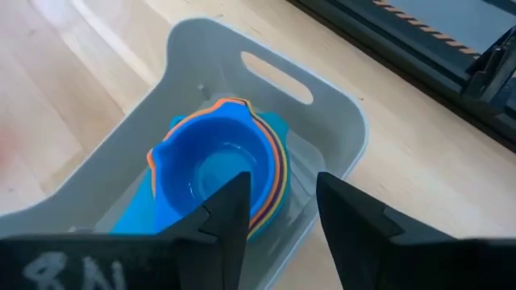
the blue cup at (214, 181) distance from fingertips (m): 0.06
